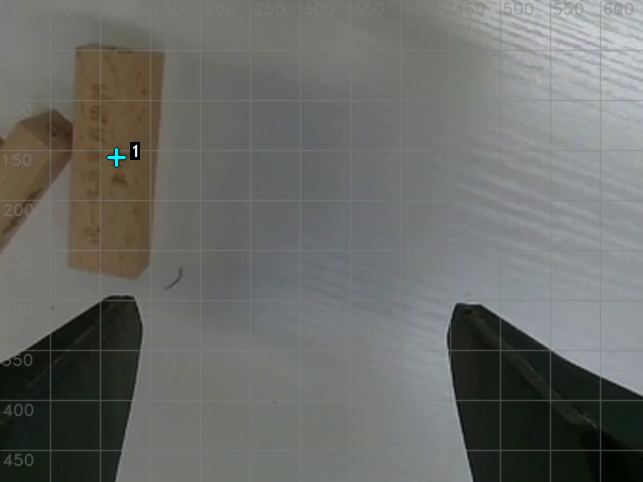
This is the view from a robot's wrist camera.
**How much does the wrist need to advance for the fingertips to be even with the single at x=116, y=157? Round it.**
3 inches

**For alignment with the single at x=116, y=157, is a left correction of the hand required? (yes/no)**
yes

